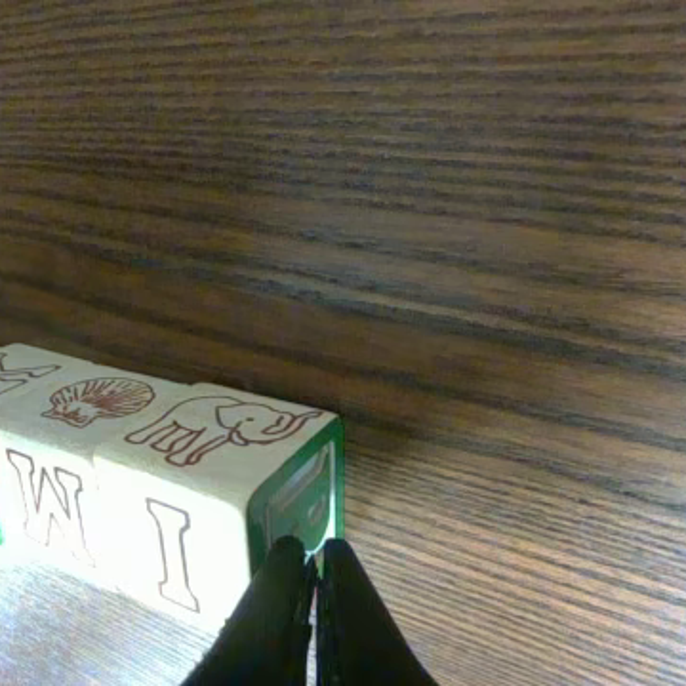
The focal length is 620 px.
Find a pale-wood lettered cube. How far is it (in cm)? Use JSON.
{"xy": [223, 469], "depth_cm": 9.3}
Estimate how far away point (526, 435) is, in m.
0.094
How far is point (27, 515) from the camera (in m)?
0.114
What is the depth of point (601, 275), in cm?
8.2
